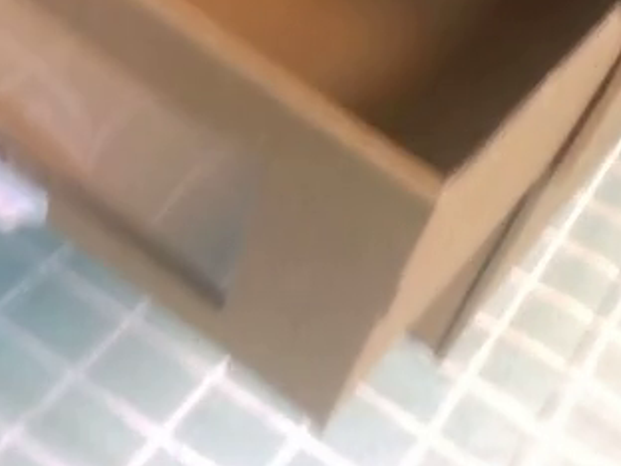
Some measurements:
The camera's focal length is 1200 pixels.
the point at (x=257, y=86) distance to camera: 29cm
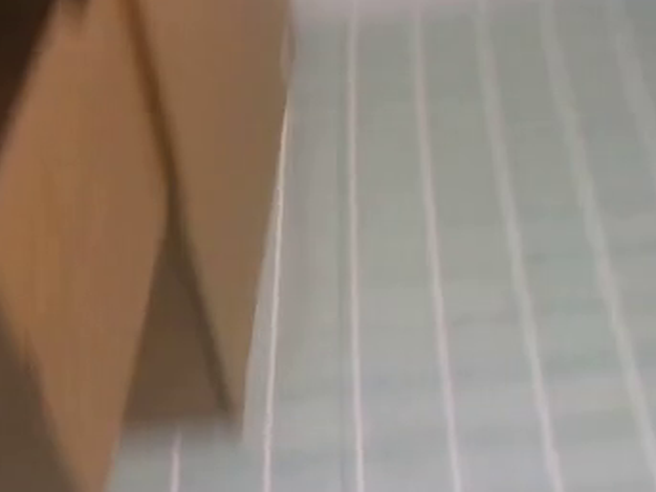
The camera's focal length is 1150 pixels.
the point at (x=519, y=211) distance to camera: 70cm
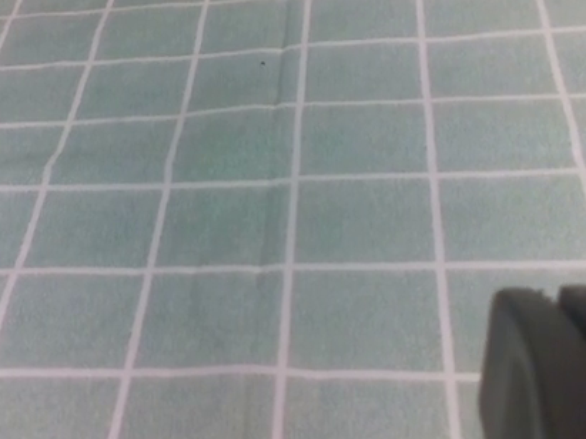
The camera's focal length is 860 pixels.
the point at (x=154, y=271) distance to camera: 29cm
